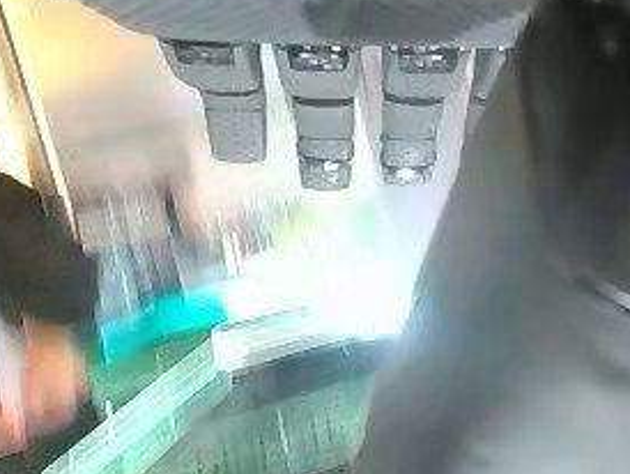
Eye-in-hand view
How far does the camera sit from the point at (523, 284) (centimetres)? around 5.7cm
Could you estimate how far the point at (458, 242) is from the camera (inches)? around 2.7in
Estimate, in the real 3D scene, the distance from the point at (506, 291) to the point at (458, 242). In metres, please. around 0.011m
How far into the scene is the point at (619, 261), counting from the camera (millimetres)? around 49mm
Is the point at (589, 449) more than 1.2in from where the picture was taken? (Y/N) Y
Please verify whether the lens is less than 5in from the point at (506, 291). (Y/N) Y
